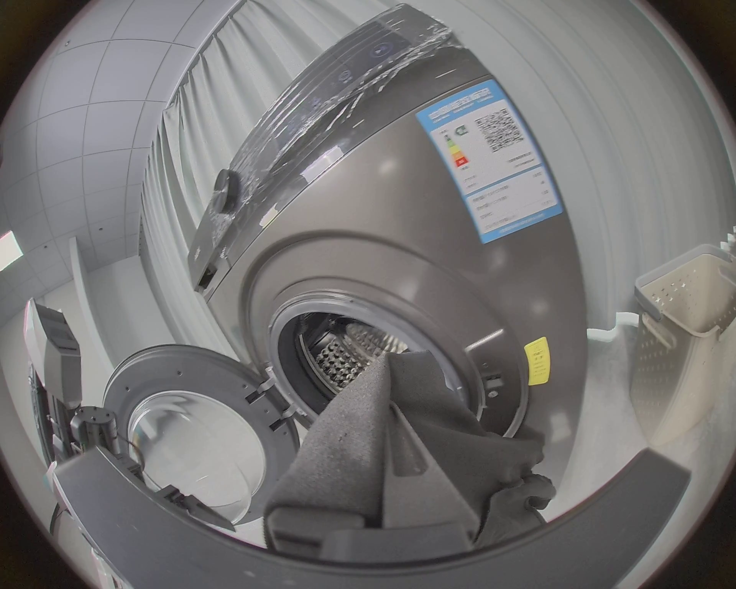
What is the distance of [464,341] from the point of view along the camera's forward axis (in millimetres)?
178

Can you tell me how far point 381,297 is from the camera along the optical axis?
0.199 metres

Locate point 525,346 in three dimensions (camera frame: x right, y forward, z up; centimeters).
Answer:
(13.9, 14.5, -4.6)

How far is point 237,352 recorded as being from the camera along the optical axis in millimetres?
404

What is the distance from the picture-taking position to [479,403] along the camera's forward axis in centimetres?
19.3

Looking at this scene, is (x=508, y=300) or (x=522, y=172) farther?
(x=508, y=300)

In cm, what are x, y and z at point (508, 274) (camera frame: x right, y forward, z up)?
(10.8, 13.4, 1.5)

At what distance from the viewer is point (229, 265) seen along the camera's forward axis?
0.901 ft

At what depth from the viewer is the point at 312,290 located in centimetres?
23.4

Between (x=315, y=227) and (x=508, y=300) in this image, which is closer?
(x=508, y=300)

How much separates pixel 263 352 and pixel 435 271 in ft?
1.156

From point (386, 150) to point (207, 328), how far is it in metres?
1.627

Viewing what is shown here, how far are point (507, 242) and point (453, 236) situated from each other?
0.041 metres

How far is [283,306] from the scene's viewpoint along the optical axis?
0.262m

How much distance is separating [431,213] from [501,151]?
70 mm

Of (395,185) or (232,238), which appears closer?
(395,185)

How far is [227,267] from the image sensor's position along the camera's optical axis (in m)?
0.279

